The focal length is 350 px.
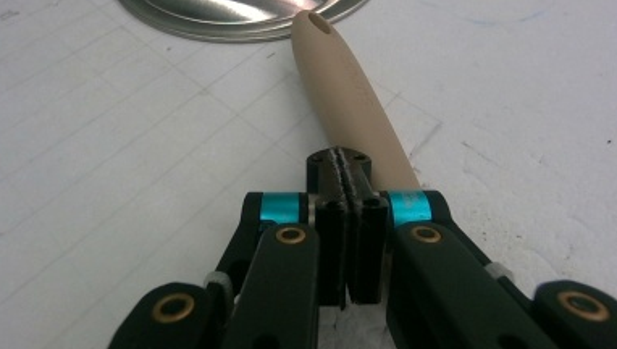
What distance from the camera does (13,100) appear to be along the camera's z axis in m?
0.13

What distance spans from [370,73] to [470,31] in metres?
0.05

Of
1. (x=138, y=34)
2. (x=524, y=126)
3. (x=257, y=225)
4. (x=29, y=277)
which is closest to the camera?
(x=257, y=225)

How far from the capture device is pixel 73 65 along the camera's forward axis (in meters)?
0.14

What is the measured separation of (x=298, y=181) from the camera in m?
0.12

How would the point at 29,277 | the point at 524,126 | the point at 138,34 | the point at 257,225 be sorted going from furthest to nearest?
the point at 138,34
the point at 524,126
the point at 29,277
the point at 257,225

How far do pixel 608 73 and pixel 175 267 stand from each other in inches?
6.99

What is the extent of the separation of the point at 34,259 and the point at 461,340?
0.12 m

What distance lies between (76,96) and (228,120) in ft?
0.20

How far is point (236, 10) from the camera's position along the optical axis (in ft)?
0.50

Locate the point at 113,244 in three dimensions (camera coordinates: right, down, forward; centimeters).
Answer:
(-5.8, 2.1, 10.4)

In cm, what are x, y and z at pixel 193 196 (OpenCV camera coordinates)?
(-3.7, 0.7, 11.2)

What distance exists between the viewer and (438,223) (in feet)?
0.25

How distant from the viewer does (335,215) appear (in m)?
0.07

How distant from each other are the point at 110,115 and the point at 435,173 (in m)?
0.12

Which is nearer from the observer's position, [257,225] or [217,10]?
[257,225]

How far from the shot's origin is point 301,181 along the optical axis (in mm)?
116

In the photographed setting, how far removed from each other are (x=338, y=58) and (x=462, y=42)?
0.07 metres

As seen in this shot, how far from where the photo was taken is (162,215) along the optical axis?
0.11 meters

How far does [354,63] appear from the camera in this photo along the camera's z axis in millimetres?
111

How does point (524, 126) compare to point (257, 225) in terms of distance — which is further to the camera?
point (524, 126)

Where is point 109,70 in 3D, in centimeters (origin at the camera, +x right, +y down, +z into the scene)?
(-8.2, -4.3, 14.0)

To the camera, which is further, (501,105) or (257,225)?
(501,105)
